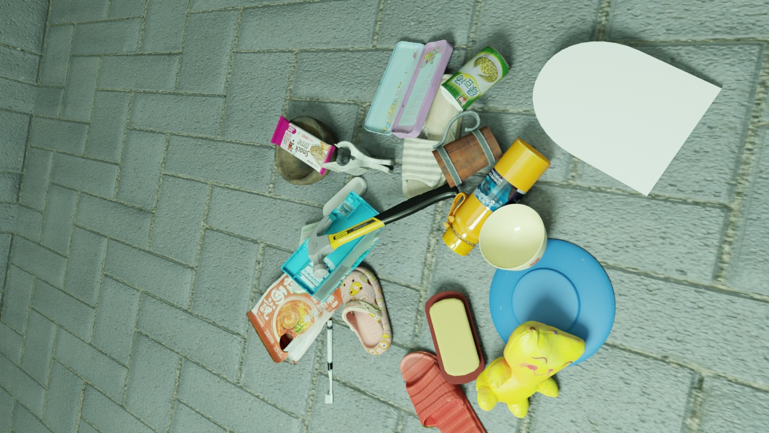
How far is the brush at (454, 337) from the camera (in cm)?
103.8
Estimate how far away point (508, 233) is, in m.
0.930
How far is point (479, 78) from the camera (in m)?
1.009
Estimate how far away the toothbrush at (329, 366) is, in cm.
125.1
